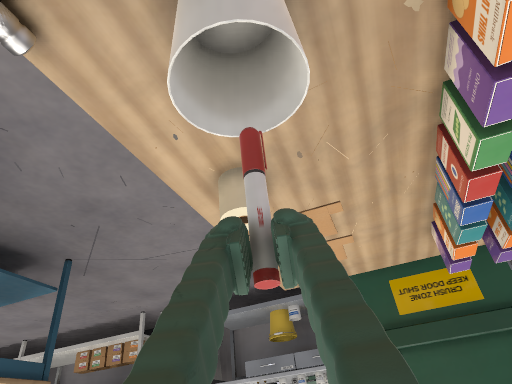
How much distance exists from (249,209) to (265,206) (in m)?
0.01

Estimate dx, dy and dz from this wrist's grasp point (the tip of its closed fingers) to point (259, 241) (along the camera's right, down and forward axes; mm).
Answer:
(-2, -2, 2)

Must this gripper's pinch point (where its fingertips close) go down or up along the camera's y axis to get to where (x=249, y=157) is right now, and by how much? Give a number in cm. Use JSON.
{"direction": "up", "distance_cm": 6.2}

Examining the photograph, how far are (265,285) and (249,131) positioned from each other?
0.13m

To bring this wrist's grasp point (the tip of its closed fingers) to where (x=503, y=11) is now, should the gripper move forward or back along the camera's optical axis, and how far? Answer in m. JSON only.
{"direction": "forward", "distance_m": 0.056}

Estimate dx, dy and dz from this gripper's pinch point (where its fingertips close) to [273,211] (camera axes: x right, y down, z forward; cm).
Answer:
(3.2, 0.6, 49.3)

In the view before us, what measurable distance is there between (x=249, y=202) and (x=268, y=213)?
0.054ft

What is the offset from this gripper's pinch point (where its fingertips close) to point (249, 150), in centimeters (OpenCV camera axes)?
(-0.9, -6.8, 4.8)

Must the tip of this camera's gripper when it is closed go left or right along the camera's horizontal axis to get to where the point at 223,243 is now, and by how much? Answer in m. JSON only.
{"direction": "left", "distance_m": 0.023}

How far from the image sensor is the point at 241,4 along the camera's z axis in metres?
0.26

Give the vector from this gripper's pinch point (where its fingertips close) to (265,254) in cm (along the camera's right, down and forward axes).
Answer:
(0.2, 0.6, -0.3)

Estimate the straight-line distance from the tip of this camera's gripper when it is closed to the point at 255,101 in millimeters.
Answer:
186

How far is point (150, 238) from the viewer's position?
2580mm

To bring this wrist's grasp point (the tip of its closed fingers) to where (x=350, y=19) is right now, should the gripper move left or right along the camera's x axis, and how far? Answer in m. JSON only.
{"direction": "right", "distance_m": 0.103}

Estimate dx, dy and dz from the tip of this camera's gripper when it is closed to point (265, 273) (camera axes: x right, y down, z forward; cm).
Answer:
(0.2, 1.7, -1.1)

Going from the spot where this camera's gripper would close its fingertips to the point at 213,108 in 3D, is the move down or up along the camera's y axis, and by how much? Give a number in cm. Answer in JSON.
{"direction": "up", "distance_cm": 12.0}

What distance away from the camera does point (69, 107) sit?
153.3cm

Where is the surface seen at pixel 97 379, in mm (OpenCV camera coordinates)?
(-2049, 2424, 4518)

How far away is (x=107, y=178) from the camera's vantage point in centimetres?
196.0

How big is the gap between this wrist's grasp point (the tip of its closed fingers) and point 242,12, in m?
0.17
